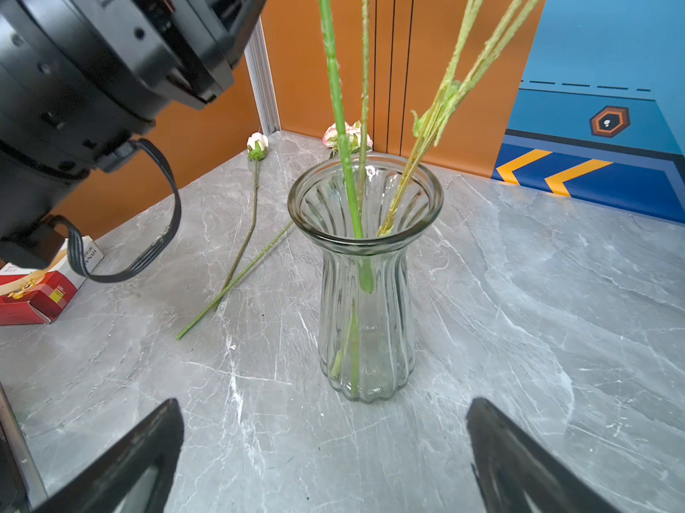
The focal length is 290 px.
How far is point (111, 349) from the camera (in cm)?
38.0
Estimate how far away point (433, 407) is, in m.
0.29
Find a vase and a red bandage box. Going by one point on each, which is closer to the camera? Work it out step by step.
Vase: pixel (370, 317), depth: about 22.1 cm
Red bandage box: pixel (24, 296), depth: about 40.1 cm
Depths: 22.1 < 40.1
Closer to the camera: vase
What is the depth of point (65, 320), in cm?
42.2
